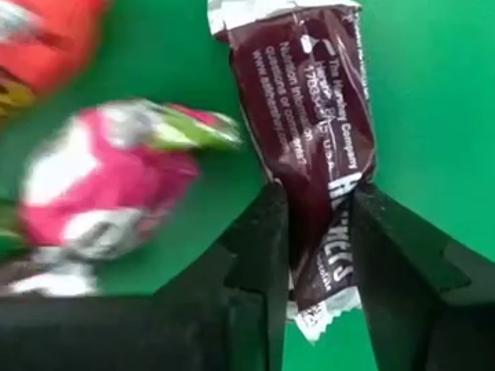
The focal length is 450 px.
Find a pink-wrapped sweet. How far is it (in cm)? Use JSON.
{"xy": [115, 170], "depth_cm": 8.8}
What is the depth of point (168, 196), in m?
0.097
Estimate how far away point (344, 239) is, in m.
0.101
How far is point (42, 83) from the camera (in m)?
0.086
